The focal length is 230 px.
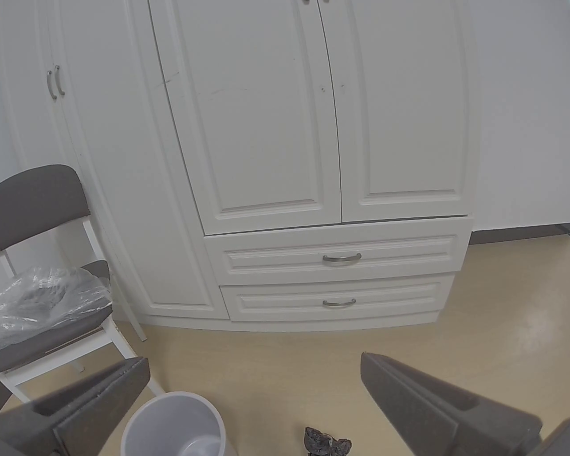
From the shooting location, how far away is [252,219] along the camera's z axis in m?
0.63

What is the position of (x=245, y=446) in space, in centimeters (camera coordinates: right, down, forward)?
(-8.6, 58.6, 45.7)

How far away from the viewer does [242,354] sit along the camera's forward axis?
757mm

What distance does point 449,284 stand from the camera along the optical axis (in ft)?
2.27

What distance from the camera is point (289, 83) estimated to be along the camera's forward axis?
486 millimetres

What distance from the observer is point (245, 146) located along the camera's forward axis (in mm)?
553

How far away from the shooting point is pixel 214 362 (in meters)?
0.72

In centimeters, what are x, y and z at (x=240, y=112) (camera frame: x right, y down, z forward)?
(-10.1, -27.9, 51.7)

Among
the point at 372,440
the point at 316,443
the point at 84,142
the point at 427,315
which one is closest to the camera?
the point at 316,443

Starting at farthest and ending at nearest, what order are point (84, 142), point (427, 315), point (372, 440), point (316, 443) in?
1. point (427, 315)
2. point (84, 142)
3. point (372, 440)
4. point (316, 443)

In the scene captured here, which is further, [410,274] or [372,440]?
[410,274]

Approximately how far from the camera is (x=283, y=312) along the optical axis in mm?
779

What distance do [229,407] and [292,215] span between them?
60.7cm

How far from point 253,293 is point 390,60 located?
0.76 metres

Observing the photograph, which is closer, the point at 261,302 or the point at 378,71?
the point at 378,71

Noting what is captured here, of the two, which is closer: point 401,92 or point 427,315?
point 401,92

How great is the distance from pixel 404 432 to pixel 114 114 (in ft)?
2.61

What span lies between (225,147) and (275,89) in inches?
7.28

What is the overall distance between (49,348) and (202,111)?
2.169 feet

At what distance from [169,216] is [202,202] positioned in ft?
0.40

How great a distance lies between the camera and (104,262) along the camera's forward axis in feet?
2.02

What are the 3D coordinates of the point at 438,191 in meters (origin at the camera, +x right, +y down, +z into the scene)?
(0.415, -0.102, 0.573)

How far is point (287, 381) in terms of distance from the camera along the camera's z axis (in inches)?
25.60
